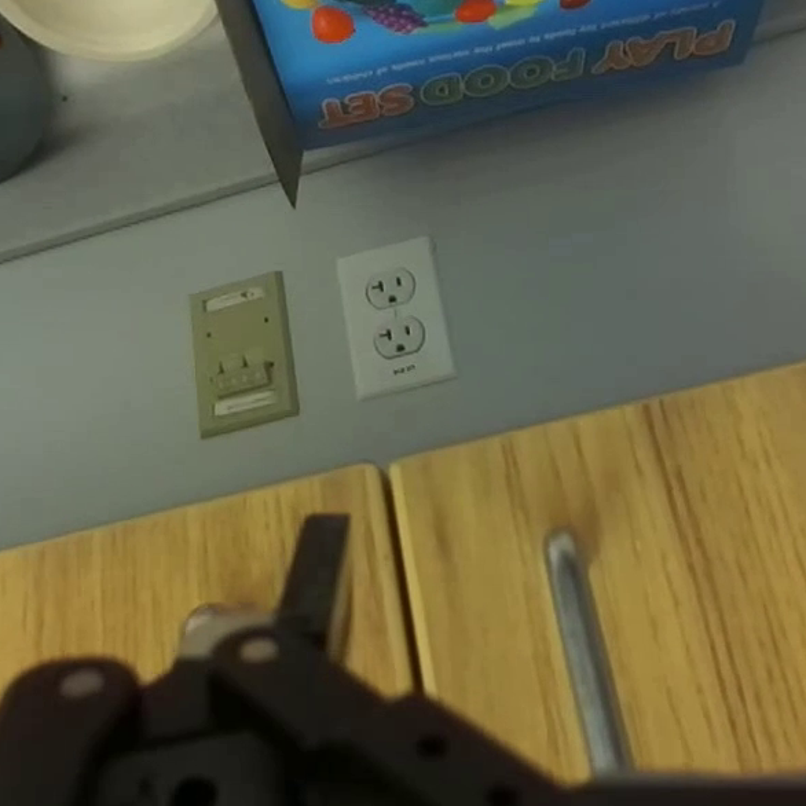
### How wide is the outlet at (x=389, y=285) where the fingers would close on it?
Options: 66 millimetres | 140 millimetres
66 millimetres

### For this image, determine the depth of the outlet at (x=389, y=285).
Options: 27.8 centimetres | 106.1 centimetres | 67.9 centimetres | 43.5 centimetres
67.9 centimetres

